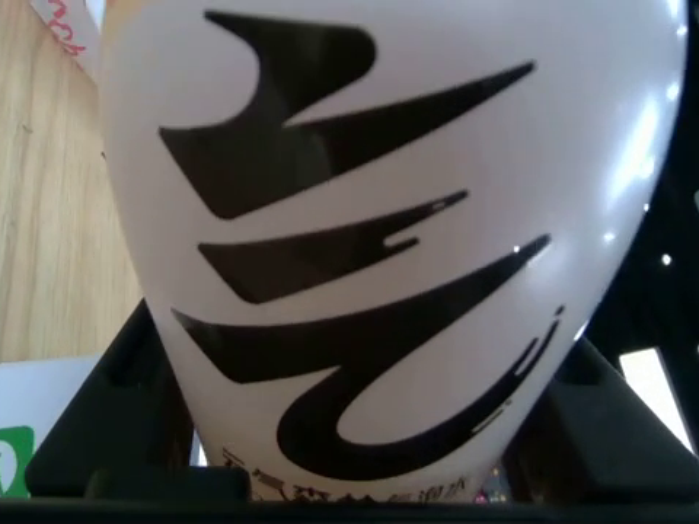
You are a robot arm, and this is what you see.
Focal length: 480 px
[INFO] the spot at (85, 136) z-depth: 8.6 inches
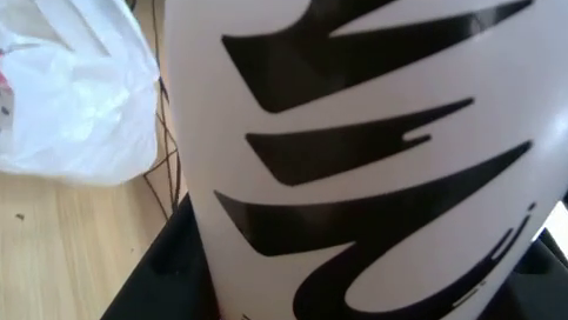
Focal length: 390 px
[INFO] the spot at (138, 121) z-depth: 13.2 inches
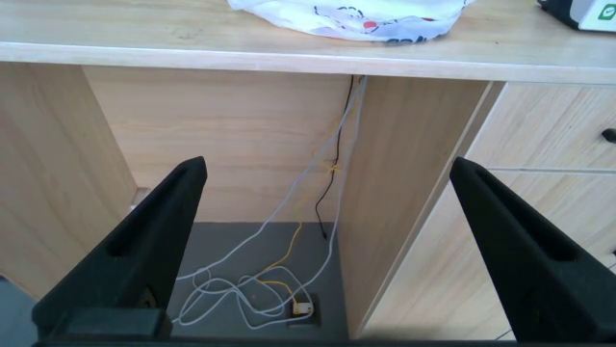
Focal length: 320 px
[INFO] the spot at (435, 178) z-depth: 18.6 inches
